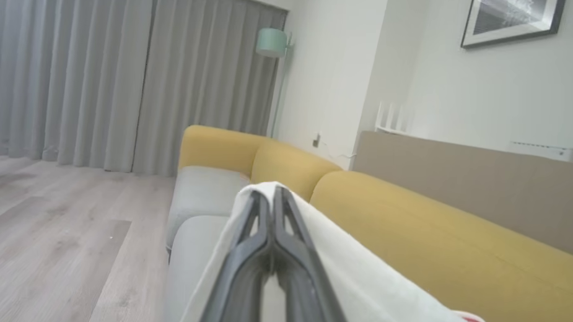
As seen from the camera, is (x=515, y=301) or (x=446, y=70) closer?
(x=515, y=301)

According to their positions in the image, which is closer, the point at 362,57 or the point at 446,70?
the point at 446,70

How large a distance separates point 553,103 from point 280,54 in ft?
7.576

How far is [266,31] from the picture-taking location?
292.2 centimetres

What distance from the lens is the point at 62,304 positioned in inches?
42.37

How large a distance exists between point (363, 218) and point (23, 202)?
2168 mm

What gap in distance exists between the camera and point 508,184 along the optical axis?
95.4 cm

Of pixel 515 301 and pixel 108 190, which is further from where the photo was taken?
pixel 108 190

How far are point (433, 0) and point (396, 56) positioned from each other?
0.382m

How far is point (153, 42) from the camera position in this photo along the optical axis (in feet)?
10.203

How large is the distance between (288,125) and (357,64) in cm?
113.5

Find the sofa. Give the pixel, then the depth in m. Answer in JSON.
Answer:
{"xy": [430, 232], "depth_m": 0.842}

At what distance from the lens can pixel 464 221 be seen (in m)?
0.827

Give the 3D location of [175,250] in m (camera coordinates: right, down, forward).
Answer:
(-0.427, 0.345, 1.133)

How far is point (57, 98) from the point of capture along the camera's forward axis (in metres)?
2.912

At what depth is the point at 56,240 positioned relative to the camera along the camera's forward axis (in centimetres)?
150.9

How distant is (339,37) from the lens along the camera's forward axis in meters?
2.205

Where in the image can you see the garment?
(368, 293)

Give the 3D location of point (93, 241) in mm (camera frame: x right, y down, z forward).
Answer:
(-1071, 450, 1598)
